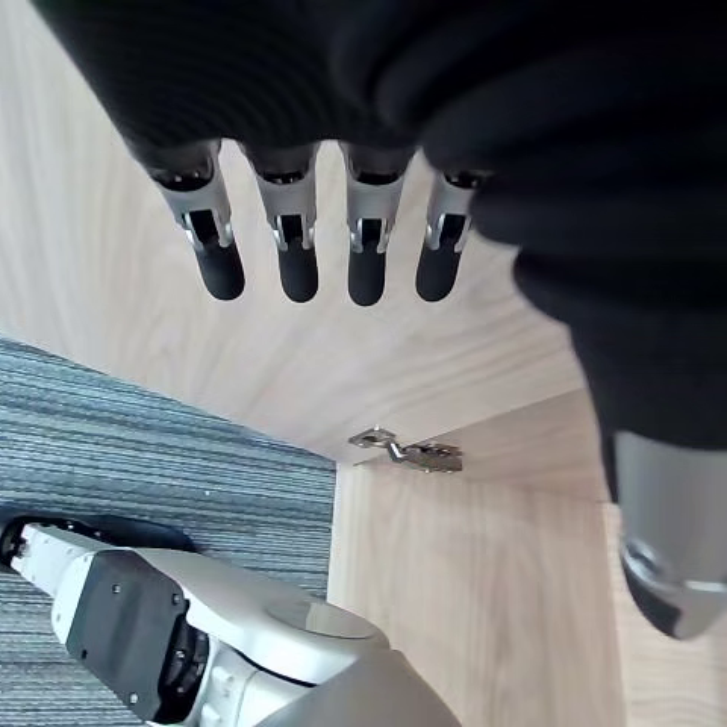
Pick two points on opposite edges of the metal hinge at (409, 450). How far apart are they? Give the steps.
Real size ≈ 10.6 cm
Edge pixels: (351, 436), (461, 464)
Size in the image = √((461 − 351)² + (464 − 436)²) = 114 px
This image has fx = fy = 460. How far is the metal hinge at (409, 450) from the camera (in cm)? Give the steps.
Distance from the camera = focal length × real size ÷ size in the image = 460 × 10.6 ÷ 114 = 42.8 cm
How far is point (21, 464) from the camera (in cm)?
44.6
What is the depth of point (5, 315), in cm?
37.1
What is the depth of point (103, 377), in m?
0.499
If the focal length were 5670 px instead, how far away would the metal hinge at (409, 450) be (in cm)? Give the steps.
Distance from the camera = focal length × real size ÷ size in the image = 5670 × 10.6 ÷ 114 = 527.2 cm
